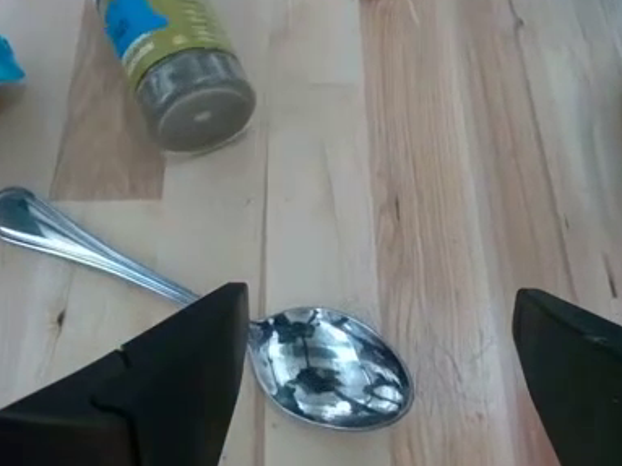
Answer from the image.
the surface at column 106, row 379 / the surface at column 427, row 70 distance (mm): 213
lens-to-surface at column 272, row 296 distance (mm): 205
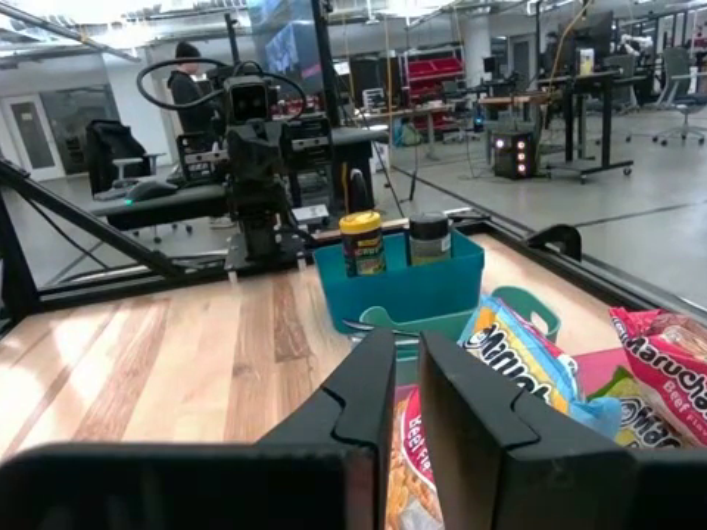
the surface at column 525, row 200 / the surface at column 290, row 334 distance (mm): 3973
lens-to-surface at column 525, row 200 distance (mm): 4138
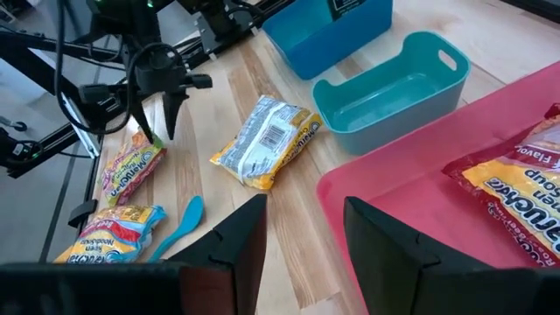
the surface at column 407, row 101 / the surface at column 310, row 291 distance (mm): 251
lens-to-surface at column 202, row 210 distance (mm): 380
